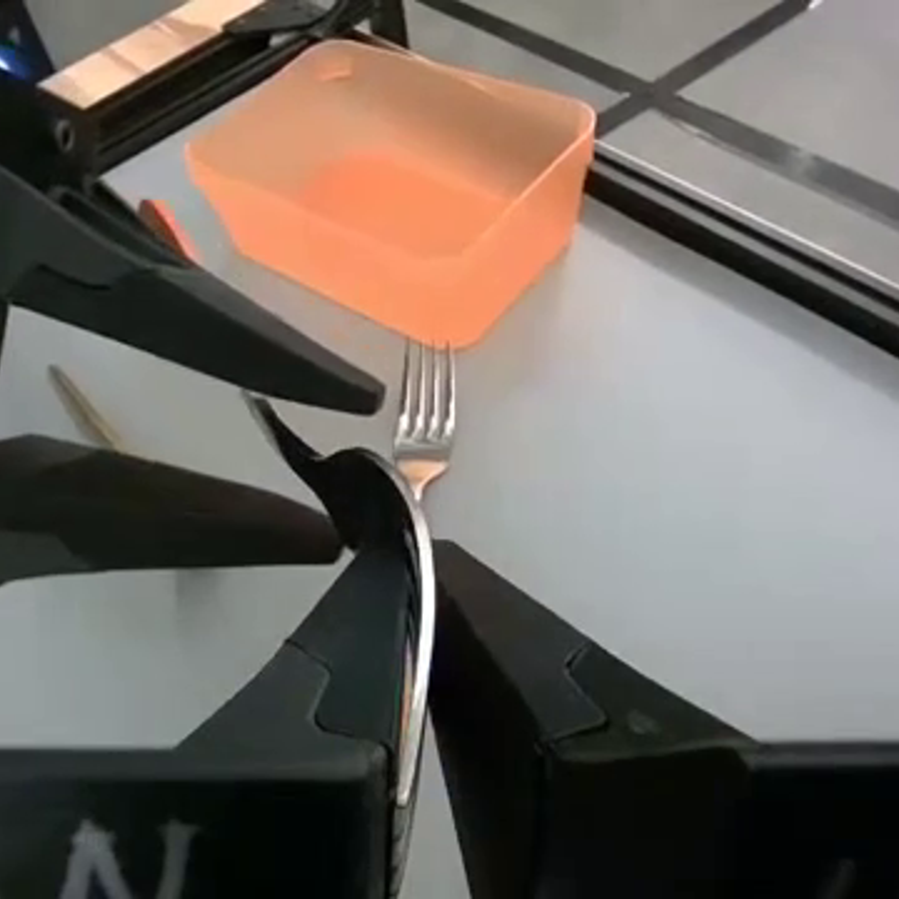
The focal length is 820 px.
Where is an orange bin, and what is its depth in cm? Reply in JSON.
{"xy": [390, 173], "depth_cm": 48.7}
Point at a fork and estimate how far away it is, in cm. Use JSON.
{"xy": [423, 433], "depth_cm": 36.6}
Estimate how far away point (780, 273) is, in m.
0.37
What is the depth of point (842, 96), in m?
1.72
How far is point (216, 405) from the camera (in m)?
0.41
